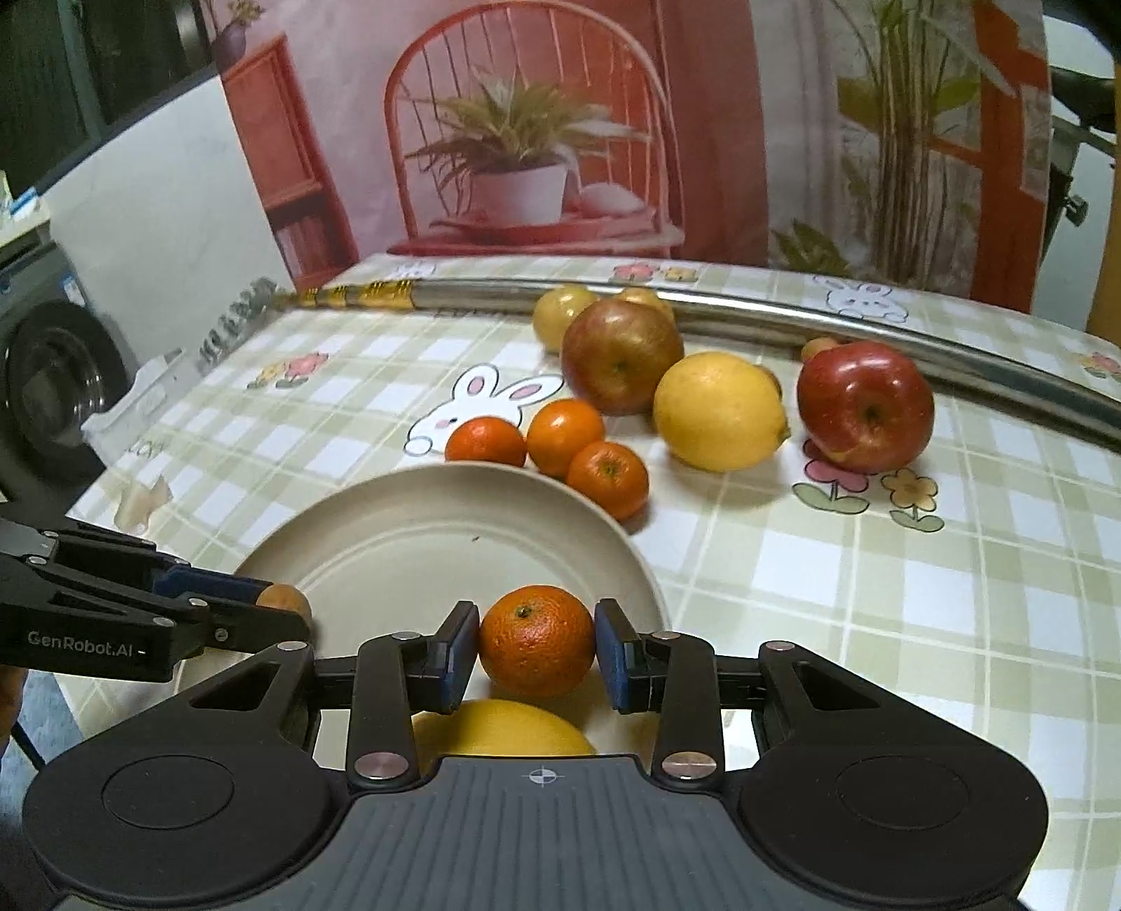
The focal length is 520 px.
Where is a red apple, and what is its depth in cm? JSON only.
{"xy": [866, 408], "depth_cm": 20.1}
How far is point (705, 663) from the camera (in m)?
0.084
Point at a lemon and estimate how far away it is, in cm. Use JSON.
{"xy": [720, 412], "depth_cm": 21.9}
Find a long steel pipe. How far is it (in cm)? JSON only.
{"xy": [771, 316], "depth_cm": 30.3}
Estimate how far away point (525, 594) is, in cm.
14.1
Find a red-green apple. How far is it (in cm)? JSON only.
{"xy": [622, 356], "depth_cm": 26.2}
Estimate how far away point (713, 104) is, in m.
0.479
